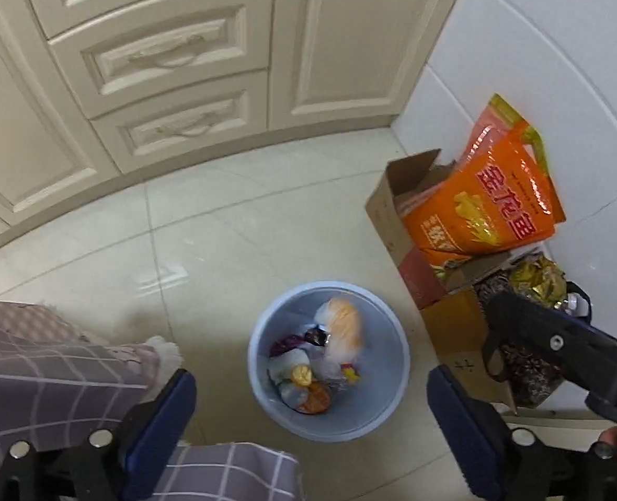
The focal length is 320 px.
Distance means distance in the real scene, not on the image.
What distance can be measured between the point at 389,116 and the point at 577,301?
2.461 ft

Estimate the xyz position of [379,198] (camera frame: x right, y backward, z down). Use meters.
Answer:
(0.165, -0.732, -0.123)

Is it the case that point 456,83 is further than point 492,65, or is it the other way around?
point 456,83

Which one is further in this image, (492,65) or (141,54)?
(492,65)

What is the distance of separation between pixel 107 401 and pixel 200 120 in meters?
0.669

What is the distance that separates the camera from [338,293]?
1.704 feet

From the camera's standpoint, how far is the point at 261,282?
29.94 inches

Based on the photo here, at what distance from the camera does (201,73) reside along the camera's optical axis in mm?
567

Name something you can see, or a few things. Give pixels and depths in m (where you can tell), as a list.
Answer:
- blue bin (384,395): 0.487 m
- tiled floor (203,249): 0.773 m
- cardboard box (391,207): 0.672 m
- orange packet (480,207): 0.590 m
- orange peel (316,398): 0.598 m
- checked tablecloth (20,369)

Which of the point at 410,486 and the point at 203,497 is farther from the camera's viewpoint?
the point at 410,486

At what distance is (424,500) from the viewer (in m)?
0.599

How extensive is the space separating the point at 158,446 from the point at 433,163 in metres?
0.862

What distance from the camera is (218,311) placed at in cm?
72.2

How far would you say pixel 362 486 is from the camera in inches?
23.76

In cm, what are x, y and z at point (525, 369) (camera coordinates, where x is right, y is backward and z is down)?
(40.2, -46.6, 20.7)

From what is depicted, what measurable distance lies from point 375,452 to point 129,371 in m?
0.643

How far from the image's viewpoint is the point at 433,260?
70.7 cm

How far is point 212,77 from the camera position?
1.926 feet
